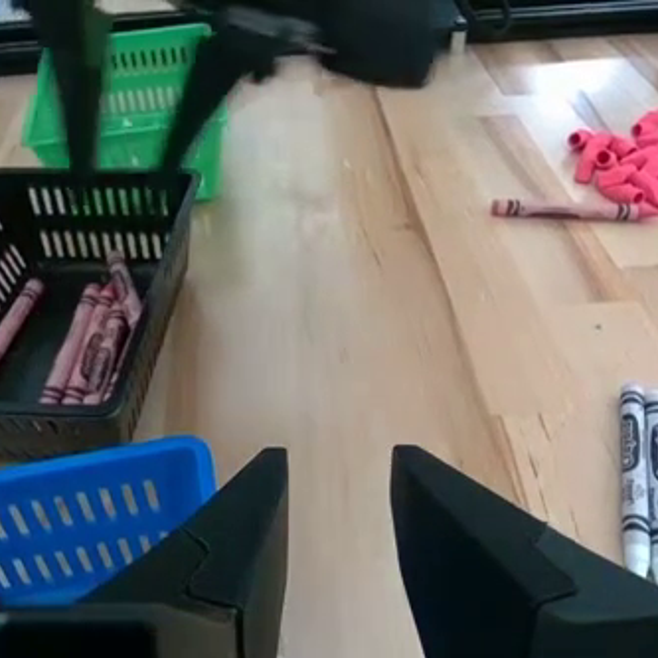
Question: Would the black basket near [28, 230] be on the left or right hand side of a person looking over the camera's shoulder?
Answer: left

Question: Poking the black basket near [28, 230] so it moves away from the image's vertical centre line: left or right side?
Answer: right

